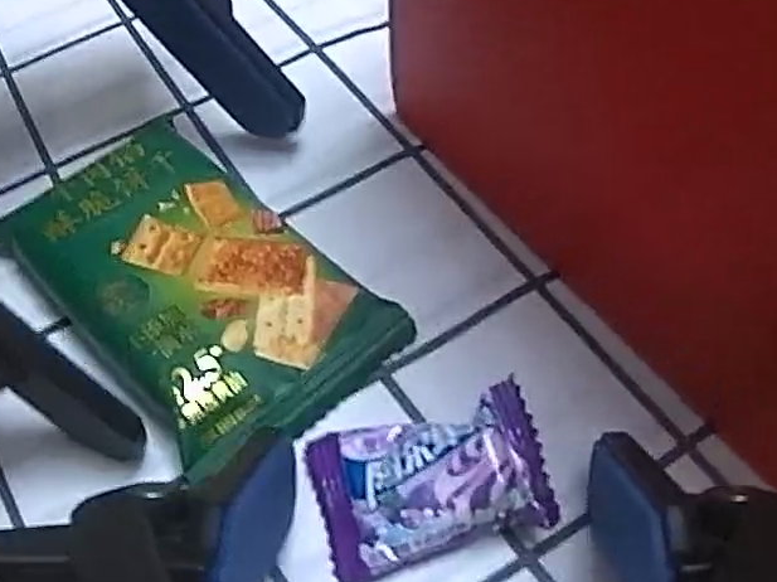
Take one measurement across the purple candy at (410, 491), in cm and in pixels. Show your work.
True size ≈ 4.0 cm
Endpoints: (322, 518), (542, 451)
Size in the image = √((542 − 322)² + (518 − 451)²) = 230 px
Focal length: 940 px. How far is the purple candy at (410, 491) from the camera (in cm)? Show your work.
Depth = focal length × true size / size in the image = 940 × 4.0 / 230 = 16.3 cm
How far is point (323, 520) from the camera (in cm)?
16.1
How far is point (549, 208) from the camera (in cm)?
18.7
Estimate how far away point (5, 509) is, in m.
0.158
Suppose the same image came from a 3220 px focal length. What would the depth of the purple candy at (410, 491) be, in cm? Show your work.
Depth = focal length × true size / size in the image = 3220 × 4.0 / 230 = 56.0 cm
